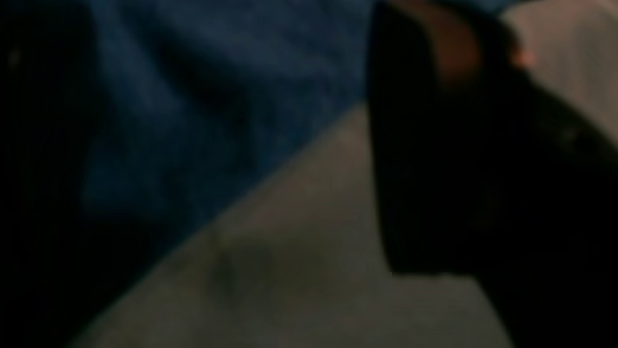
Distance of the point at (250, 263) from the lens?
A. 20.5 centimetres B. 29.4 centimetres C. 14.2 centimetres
C. 14.2 centimetres
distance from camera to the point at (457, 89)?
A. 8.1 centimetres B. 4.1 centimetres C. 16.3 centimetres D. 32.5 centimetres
A. 8.1 centimetres
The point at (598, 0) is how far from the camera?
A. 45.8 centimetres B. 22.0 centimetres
B. 22.0 centimetres
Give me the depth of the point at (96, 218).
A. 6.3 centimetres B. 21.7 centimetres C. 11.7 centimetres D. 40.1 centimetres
C. 11.7 centimetres
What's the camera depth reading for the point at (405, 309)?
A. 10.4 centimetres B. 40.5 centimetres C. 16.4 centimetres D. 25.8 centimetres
C. 16.4 centimetres
